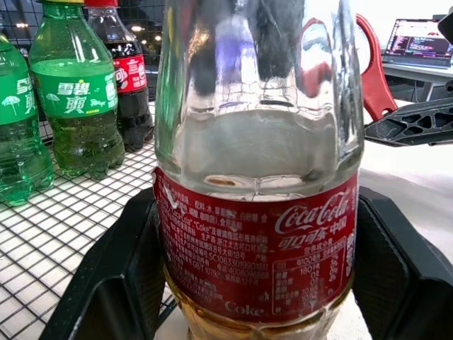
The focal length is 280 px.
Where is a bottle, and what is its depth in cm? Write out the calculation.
Location: (71, 63)
Opposite edges: (40, 98), (114, 78)
Apparent size = sqrt((114 - 40)^2 + (98 - 78)^2) = 77 px
Actual size: about 5.9 cm
Depth = focal length * actual size / apparent size = 280 * 5.9 / 77 = 21.5 cm
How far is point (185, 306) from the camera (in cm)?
7.1
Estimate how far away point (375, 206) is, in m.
0.072
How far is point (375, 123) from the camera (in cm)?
19.6
